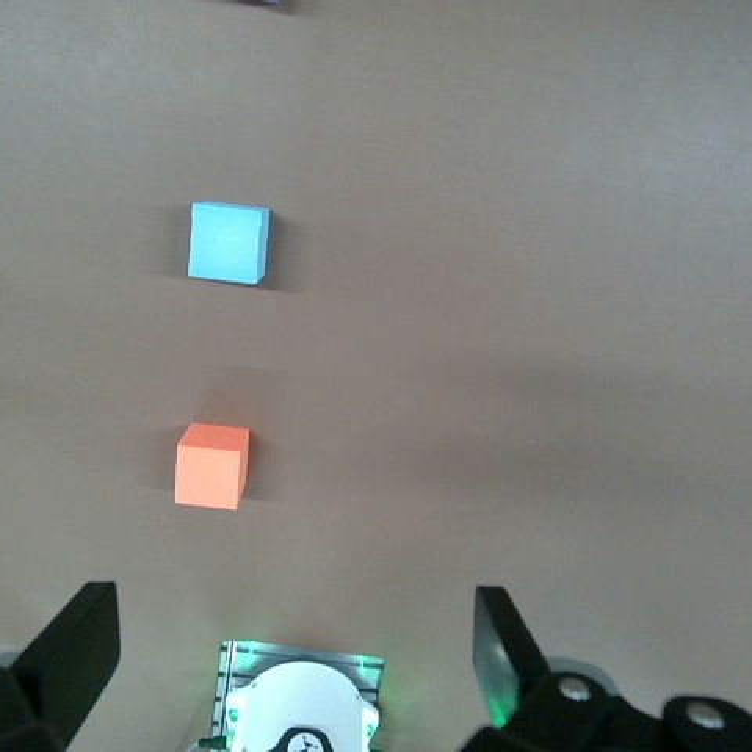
Q: Say someone nudges the blue block at (231, 243) straight toward the middle of the picture. Would it slide left or right?
A: right
Q: To protect a centred gripper from the blue block at (231, 243), on which side should a bumper pad go, right or left?
A: left
